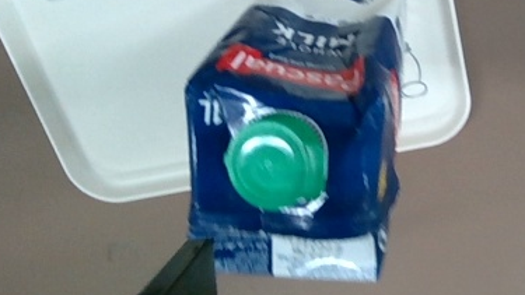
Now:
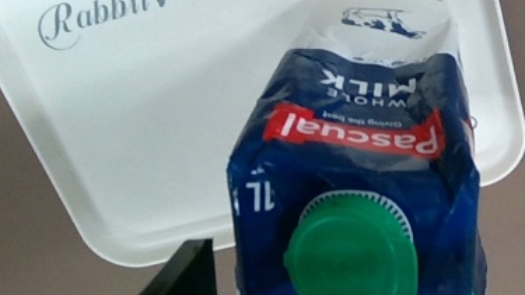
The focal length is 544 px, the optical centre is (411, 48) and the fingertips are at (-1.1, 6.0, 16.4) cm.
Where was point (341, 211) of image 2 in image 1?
[272, 126]
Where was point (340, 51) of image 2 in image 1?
[295, 9]
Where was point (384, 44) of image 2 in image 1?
[334, 6]
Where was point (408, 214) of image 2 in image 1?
[324, 130]
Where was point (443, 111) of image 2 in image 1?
[367, 58]
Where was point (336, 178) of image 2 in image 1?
[271, 102]
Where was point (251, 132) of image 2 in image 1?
[208, 63]
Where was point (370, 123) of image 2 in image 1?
[308, 65]
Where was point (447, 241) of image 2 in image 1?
[354, 153]
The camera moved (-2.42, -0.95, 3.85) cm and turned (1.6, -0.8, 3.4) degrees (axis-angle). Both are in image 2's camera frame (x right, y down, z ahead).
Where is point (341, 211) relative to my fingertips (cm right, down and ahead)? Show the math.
In image 1: (272, 126)
Lens distortion: small
Corrected for the turn = (272, 126) rotated by (-1.6, 0.8, -3.4) degrees = (285, 149)
Parallax in y = 149 − 211 = -62 px
Pixels from centre = 149 − 48 = 101 px
Depth = (focal length × move down − pixels from centre × move ahead) ÷ parallax = (544 × (-0.95) − 101 × 3.85) ÷ (-62) = (-516.8 − 388.85) ÷ (-62) = -905.65 ÷ (-62) = 14.6 cm
Right of the camera = (x − centre x) × depth ÷ focal length = (341 − 411) × 14.6 ÷ 544 = -1.9 cm
Down from the camera = (y − centre y) × depth ÷ focal length = (211 − 48) × 14.6 ÷ 544 = 4.4 cm
From the fingertips = (right, down, depth) − fingertips = (-1.9, 4.4, 14.6) − (-1.1, 6.0, 16.4) = (-0.8, -1.6, -1.8) cm
Is that point where the fingertips would close? maybe
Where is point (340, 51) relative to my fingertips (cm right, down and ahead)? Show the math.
In image 1: (295, 9)
Lens distortion: small
Corrected for the turn = (295, 9) rotated by (-1.6, 0.8, -3.4) degrees = (301, 31)
Parallax in x = 301 − 340 = -39 px
Pixels from centre = 301 − 411 = -110 px
Depth = (focal length × move right − pixels from centre × move ahead) ÷ parallax = (544 × (-2.42) − (-110) × 3.85) ÷ (-39) = (-1316.48 − (-423.5)) ÷ (-39) = -892.98 ÷ (-39) = 22.9 cm
Right of the camera = (x − centre x) × depth ÷ focal length = (340 − 411) × 22.9 ÷ 544 = -3.0 cm
Down from the camera = (y − centre y) × depth ÷ focal length = (51 − 48) × 22.9 ÷ 544 = 0.1 cm
From the fingertips = (right, down, depth) − fingertips = (-3.0, 0.1, 22.9) − (-1.1, 6.0, 16.4) = (-1.9, -5.9, 6.5) cm
Is that point where the fingertips would close? no
